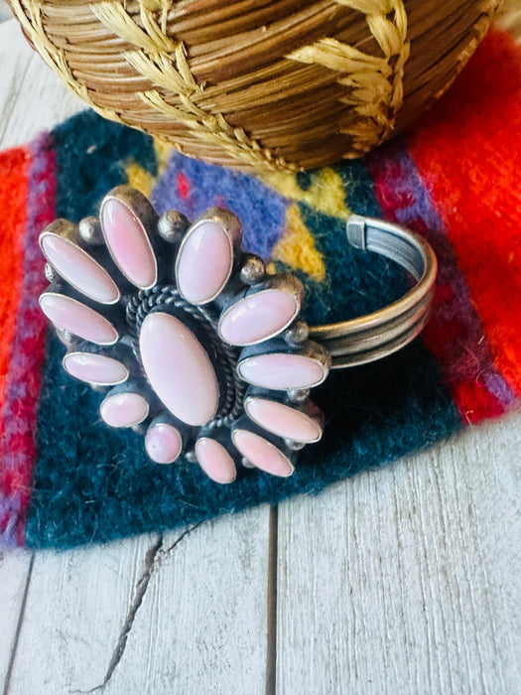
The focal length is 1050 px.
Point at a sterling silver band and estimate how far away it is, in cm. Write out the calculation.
Location: (393, 316)
Opposite edges: (353, 365), (409, 230)
Span in the image = √((409 − 353)² + (365 − 230)²) = 146 px
True span ≈ 2.7 cm
Distance = focal length × true span / span in the image = 1050 × 2.7 / 146 = 19.4 cm
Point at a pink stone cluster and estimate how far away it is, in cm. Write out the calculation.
Location: (179, 344)
Opposite edges: (62, 222), (300, 447)
Span in the image = √((300 − 62)² + (447 − 222)²) = 328 px
True span ≈ 5.9 cm
Distance = focal length × true span / span in the image = 1050 × 5.9 / 328 = 18.9 cm
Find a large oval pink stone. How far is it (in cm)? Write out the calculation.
Location: (179, 368)
Opposite edges: (151, 314), (205, 422)
Span in the image = √((205 − 151)² + (422 − 314)²) = 121 px
True span ≈ 2.2 cm
Distance = focal length × true span / span in the image = 1050 × 2.2 / 121 = 19.1 cm
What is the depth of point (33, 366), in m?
0.25
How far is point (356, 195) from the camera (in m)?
0.23
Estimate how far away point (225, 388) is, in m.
0.20
